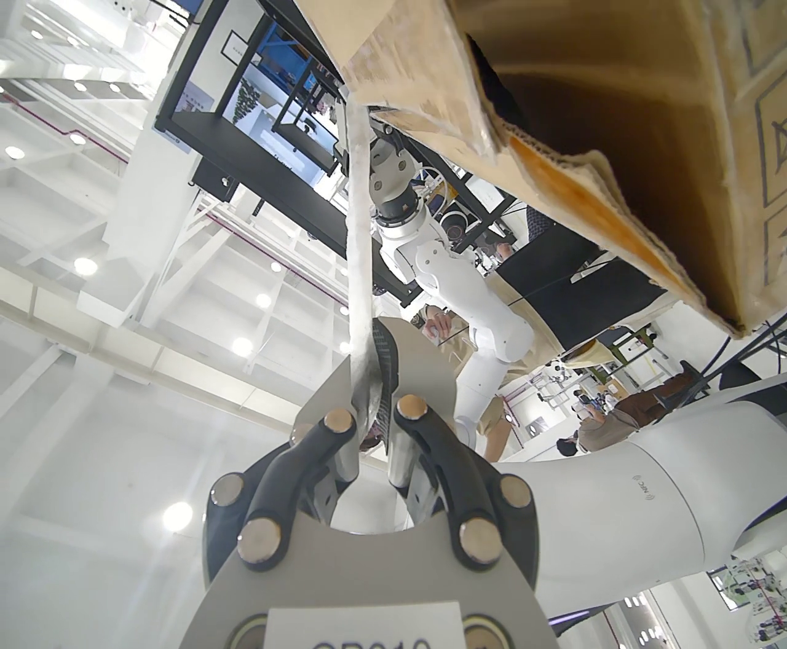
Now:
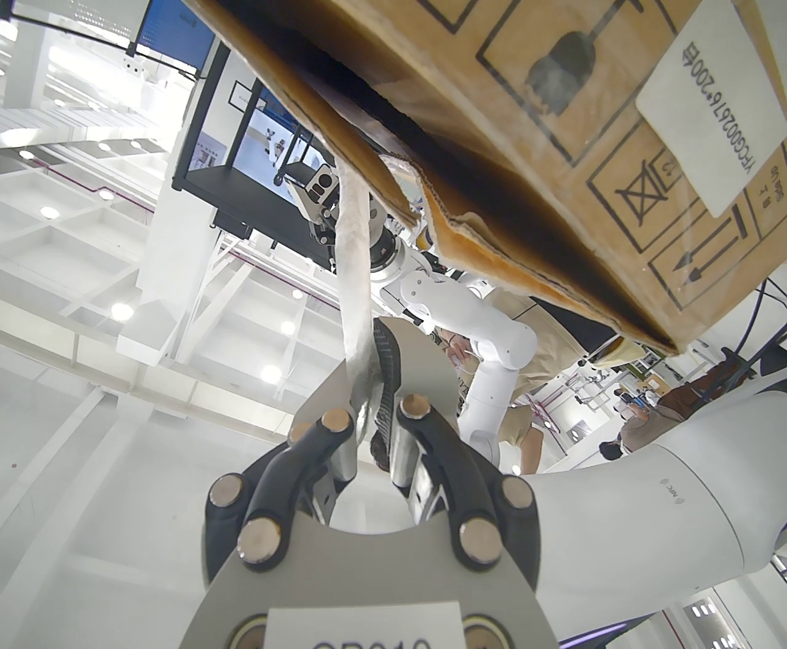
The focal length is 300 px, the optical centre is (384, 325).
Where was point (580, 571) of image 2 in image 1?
[551, 559]
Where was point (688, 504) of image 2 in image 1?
[658, 502]
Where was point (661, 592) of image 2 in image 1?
[626, 584]
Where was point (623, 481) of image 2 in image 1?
[598, 476]
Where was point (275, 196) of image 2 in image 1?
[265, 153]
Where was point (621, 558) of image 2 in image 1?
[592, 549]
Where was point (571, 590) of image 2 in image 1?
[542, 577]
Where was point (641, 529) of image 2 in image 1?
[612, 522]
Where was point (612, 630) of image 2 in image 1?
[576, 618]
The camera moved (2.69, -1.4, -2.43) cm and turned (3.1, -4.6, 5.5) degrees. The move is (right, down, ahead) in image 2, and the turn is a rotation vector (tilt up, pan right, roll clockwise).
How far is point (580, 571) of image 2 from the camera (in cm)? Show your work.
In image 1: (551, 559)
Lens distortion: too large to triangulate
Depth: about 38.4 cm
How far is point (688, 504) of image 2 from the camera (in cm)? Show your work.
In image 1: (658, 502)
Lens distortion: too large to triangulate
Depth: about 38.4 cm
